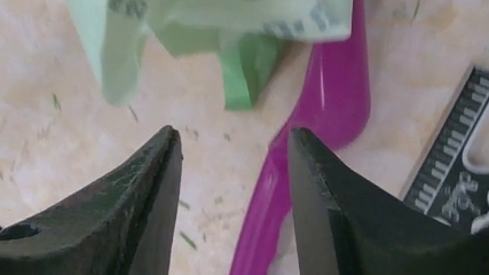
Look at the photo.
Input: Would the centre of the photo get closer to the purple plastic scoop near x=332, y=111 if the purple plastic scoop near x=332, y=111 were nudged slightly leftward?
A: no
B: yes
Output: B: yes
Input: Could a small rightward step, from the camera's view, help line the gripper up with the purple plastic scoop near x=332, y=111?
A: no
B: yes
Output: B: yes
